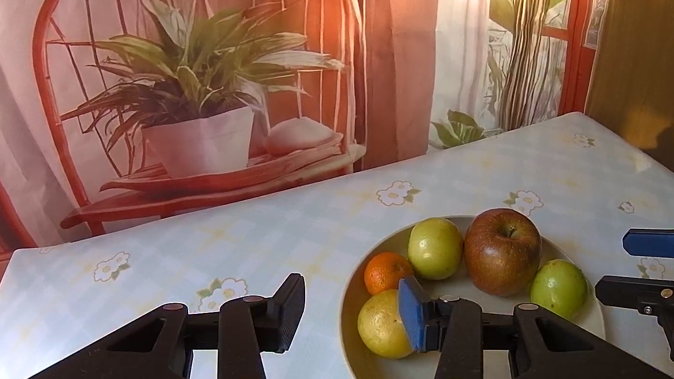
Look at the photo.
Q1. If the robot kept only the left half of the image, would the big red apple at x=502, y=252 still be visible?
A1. no

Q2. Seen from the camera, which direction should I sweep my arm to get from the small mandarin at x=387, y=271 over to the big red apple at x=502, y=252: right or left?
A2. right

